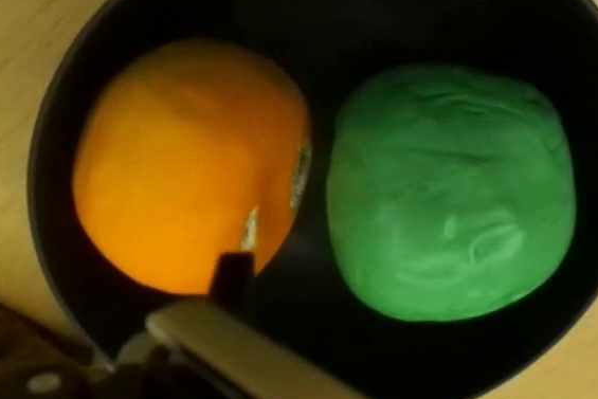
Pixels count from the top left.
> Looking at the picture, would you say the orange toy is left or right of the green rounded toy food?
left
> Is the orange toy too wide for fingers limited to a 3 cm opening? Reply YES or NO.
YES
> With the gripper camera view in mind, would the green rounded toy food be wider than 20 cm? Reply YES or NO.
NO
